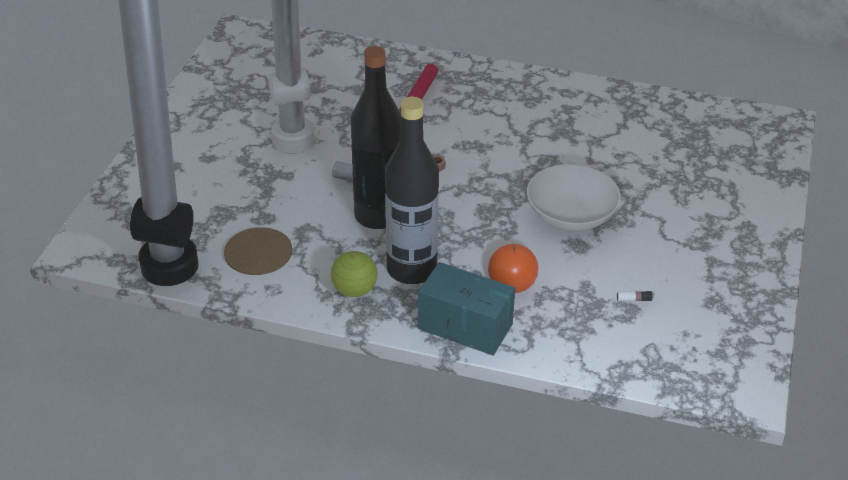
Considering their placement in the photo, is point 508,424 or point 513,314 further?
point 508,424

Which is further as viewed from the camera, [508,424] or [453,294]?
[508,424]

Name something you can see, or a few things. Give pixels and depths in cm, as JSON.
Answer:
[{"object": "bottle", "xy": [373, 141], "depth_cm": 184.1}, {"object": "bowl", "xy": [573, 197], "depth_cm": 200.9}]

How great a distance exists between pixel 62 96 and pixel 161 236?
2179 millimetres

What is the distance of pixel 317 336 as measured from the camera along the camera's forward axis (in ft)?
5.909

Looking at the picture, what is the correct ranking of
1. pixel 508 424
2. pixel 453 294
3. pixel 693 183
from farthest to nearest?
pixel 508 424
pixel 693 183
pixel 453 294

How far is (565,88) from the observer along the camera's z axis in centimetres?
223.9

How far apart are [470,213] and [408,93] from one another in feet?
1.109

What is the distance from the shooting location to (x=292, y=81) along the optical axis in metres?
2.007

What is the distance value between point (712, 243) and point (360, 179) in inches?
21.59

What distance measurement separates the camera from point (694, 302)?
184.1 centimetres

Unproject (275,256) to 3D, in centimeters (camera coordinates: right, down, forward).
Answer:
(-22.4, 2.5, 190.2)

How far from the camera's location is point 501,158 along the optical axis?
2089 mm

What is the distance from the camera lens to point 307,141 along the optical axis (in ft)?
6.841

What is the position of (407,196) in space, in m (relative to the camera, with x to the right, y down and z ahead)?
(-0.023, -0.060, 1.752)

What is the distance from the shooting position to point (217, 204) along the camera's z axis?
199.7cm

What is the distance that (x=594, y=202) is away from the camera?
1995 mm

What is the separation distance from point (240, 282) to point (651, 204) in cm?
65.9
